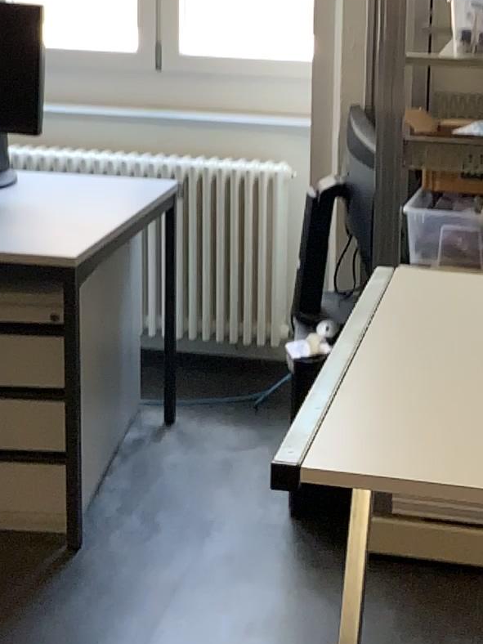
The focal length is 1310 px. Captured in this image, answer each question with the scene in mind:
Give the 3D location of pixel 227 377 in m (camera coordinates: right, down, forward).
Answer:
(-0.04, 0.18, 4.27)

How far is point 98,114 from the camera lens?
445 cm

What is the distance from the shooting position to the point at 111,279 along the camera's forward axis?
3556mm

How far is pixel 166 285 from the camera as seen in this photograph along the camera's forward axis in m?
4.31

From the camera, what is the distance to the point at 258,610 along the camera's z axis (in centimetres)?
301

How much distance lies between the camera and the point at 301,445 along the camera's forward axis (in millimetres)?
1204

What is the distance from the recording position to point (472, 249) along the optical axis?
2.78m

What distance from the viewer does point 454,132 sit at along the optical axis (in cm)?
317

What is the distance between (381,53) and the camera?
2.87 meters

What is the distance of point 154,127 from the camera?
441cm
